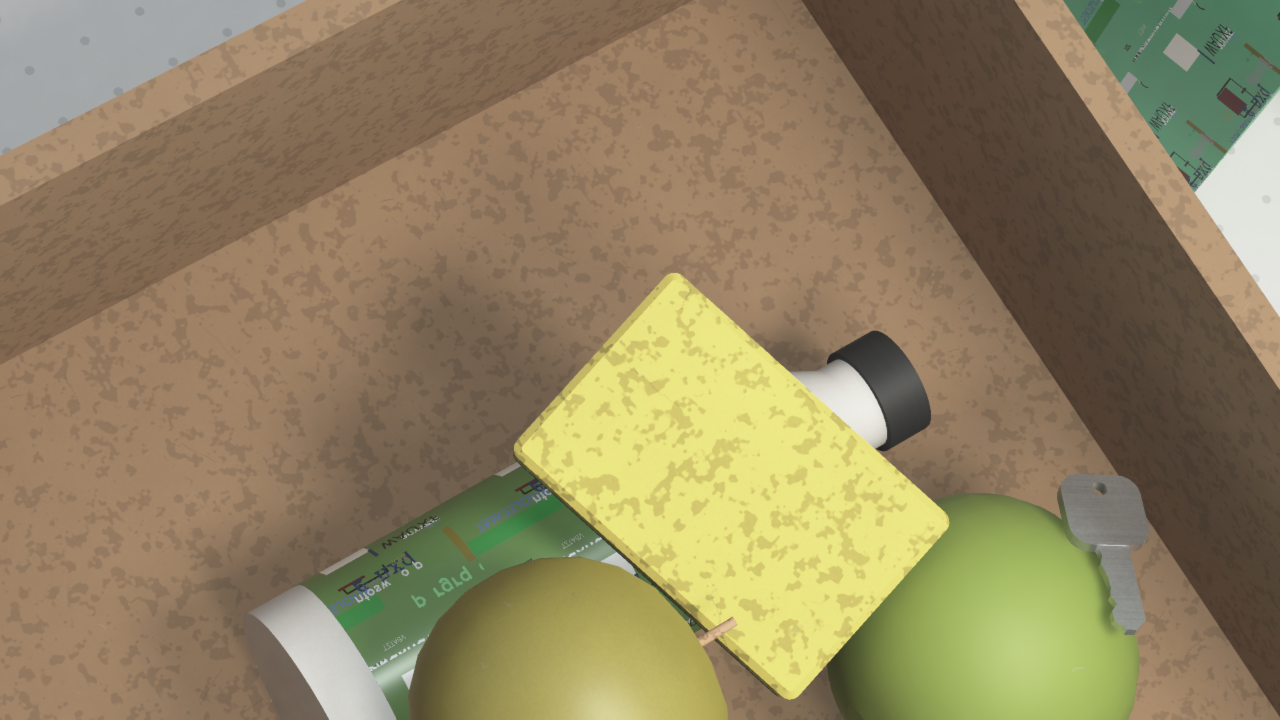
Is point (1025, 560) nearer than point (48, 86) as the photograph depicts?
Yes

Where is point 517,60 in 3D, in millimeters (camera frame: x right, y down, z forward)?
(-34, -82, 1013)

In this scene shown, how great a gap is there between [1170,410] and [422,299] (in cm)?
20.6

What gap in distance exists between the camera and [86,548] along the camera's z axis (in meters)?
0.979

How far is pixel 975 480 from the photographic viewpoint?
102.2cm

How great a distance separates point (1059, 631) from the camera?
925 millimetres

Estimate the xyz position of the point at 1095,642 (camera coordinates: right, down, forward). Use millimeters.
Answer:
(115, 71, 930)

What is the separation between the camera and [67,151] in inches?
35.01

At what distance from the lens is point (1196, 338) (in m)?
0.944

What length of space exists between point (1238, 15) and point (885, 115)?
0.119 metres

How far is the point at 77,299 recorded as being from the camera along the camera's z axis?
3.213 ft

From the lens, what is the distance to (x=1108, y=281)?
973 millimetres

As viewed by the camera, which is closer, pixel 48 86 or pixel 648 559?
pixel 648 559

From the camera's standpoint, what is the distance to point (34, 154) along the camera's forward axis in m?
0.888

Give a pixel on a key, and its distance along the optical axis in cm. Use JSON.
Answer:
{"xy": [1108, 537], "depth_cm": 94.3}

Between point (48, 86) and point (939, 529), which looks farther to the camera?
point (48, 86)

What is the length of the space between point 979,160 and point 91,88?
0.246 metres

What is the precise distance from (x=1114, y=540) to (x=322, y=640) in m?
0.203
